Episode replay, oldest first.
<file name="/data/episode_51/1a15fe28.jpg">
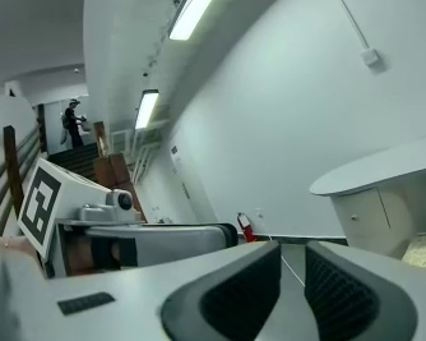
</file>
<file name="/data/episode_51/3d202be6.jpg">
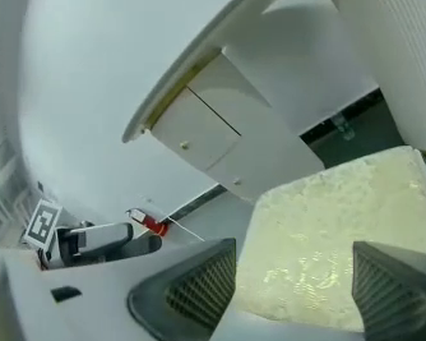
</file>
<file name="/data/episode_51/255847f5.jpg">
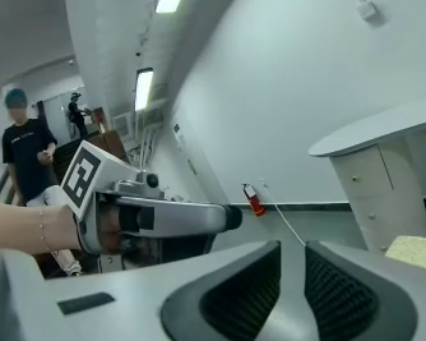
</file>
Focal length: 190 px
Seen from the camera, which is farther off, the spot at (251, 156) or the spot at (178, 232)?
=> The spot at (251, 156).
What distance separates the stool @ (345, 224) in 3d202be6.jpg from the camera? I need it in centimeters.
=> That's 22 centimetres.
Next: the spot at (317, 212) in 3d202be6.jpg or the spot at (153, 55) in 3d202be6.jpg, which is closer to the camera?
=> The spot at (317, 212) in 3d202be6.jpg is closer to the camera.
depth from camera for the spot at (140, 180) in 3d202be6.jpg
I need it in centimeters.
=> Around 160 centimetres.
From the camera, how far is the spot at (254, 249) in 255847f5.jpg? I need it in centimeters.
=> Somewhere near 10 centimetres.
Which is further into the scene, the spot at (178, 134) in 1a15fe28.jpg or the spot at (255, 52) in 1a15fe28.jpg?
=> I'd go with the spot at (178, 134) in 1a15fe28.jpg.
